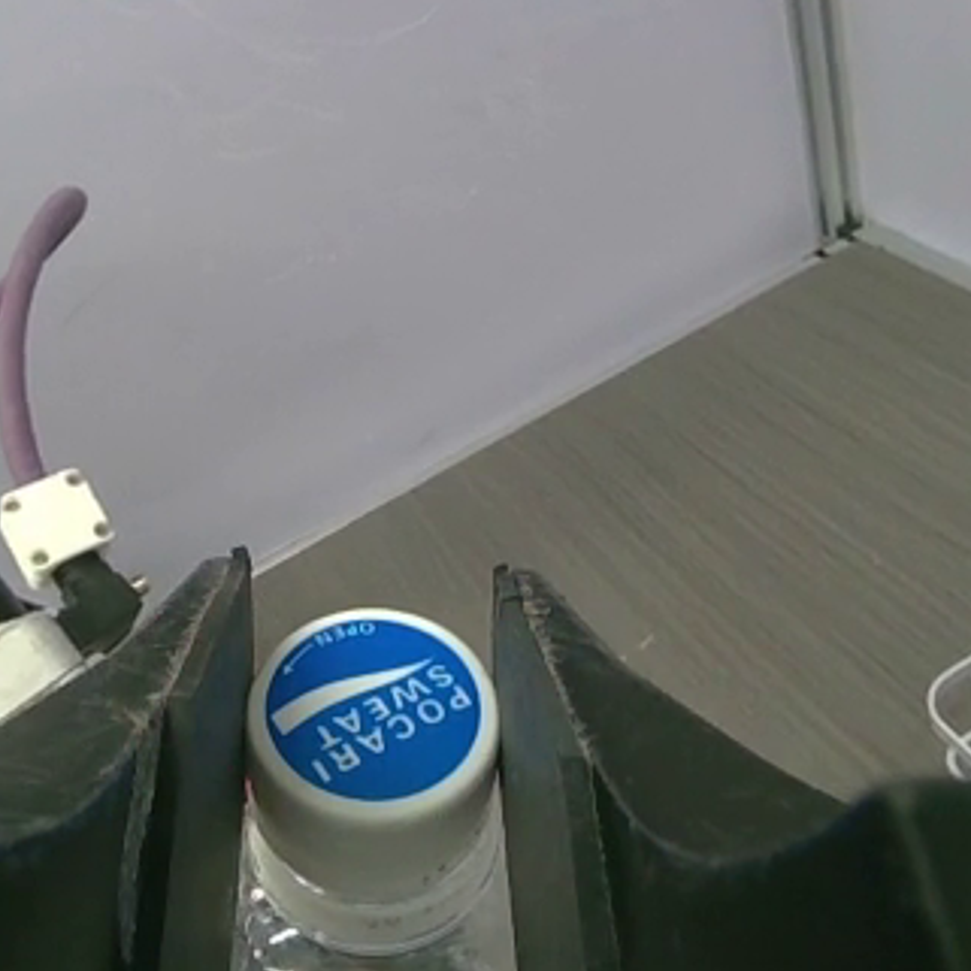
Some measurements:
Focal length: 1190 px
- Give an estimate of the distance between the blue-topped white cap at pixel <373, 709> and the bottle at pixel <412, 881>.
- Around 2.1 centimeters.
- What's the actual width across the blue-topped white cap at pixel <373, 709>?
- I'd put it at 2.6 centimeters.
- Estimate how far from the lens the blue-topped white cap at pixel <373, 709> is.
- About 13.0 centimeters from the camera.
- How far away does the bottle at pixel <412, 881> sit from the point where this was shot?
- Close to 13.3 centimeters.
